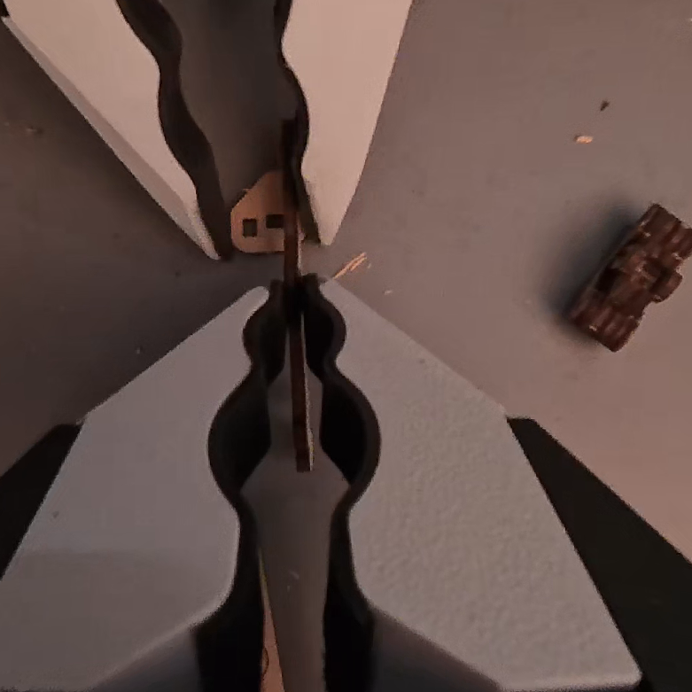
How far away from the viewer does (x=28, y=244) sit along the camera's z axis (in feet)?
0.540

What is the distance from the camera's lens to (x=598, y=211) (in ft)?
0.554

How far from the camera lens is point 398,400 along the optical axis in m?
0.101

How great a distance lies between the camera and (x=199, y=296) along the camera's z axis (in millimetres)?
164

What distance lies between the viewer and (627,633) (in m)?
0.070
